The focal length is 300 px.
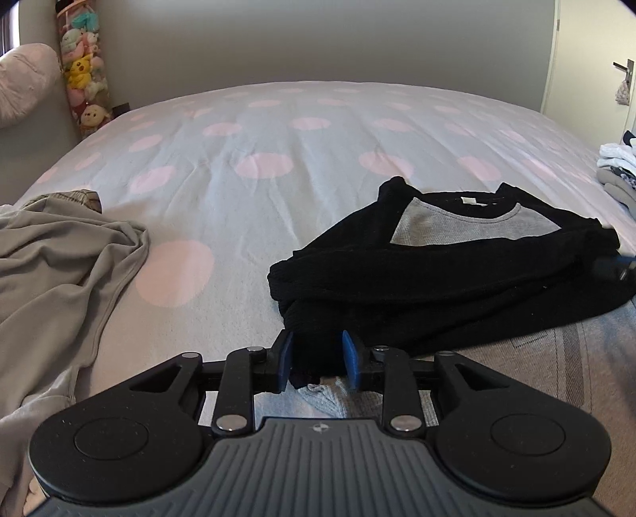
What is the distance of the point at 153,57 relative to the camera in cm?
123.6

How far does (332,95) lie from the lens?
2.135ft

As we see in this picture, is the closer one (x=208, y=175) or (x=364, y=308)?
(x=364, y=308)

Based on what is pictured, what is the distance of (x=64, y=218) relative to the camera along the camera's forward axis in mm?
191

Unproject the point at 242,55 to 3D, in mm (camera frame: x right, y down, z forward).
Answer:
(-428, -1188, 1337)

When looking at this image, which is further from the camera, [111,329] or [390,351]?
[111,329]

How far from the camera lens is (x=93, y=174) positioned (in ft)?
1.23

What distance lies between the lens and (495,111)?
0.71 metres

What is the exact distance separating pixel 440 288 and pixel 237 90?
0.82 m

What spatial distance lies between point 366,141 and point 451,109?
42.6cm

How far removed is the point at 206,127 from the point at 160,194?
0.791 ft

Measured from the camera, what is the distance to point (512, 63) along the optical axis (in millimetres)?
1394

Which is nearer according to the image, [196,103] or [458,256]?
[458,256]

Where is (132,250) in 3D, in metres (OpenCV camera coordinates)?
(-0.157, -0.012, 0.216)

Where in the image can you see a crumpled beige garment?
(60,259)

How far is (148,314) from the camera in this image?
0.610ft

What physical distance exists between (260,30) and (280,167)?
1.52m

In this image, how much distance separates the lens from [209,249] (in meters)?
0.23
